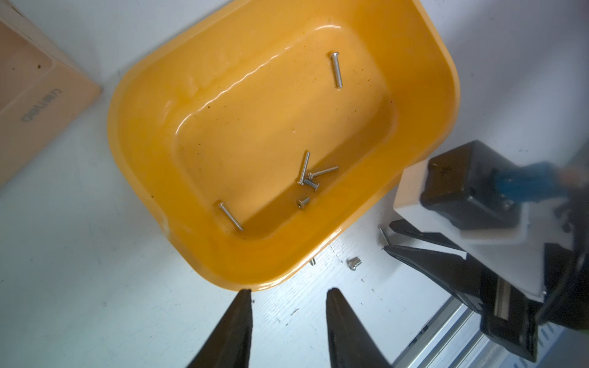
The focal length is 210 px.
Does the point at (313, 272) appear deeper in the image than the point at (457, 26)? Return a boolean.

false

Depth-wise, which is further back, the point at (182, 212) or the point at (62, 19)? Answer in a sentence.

Of the point at (182, 212) and the point at (62, 19), the more distant from the viewpoint is the point at (62, 19).

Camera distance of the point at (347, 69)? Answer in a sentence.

From where the picture was taken, the point at (347, 69) is about 21.9 centimetres away.

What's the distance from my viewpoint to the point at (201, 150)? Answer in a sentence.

The estimated depth of the point at (201, 150) from the camera is 19.4 centimetres.

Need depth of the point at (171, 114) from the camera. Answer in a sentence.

From the lens, the point at (171, 114) is about 17.8 centimetres away.

